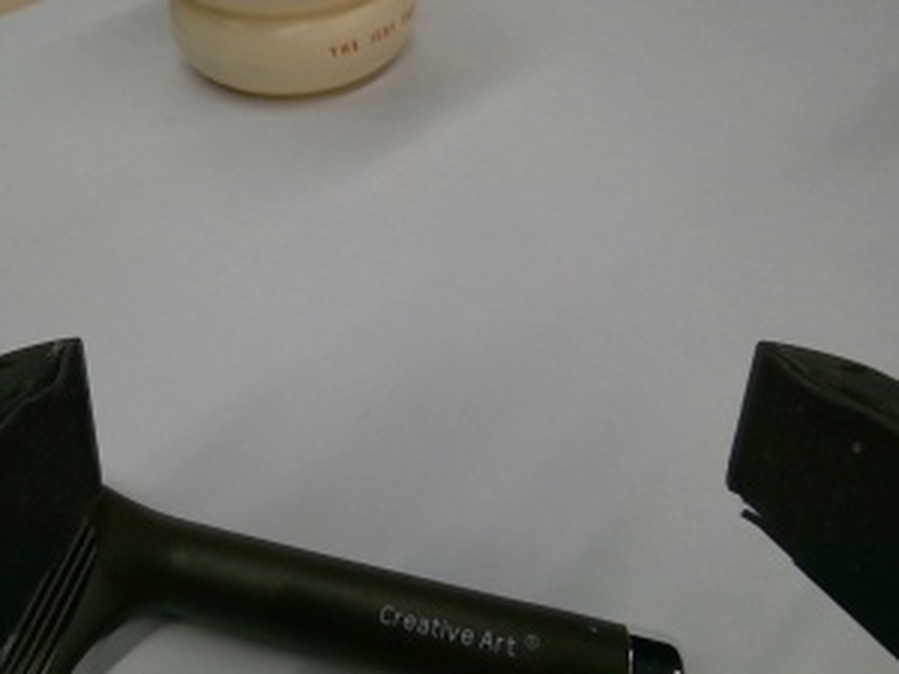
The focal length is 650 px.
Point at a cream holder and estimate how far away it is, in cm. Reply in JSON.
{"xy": [268, 46], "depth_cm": 24.0}
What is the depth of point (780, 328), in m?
0.18
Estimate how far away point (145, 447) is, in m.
0.17
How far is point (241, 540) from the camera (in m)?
0.13
